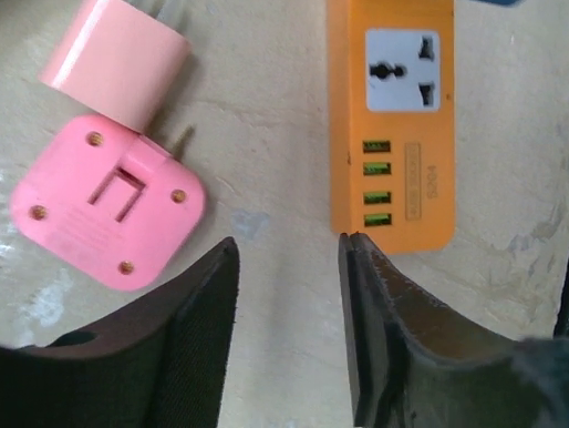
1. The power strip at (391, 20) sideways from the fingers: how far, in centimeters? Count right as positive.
+3.7
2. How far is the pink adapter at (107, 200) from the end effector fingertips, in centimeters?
9.0
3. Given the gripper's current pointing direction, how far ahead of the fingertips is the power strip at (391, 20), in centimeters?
9.8
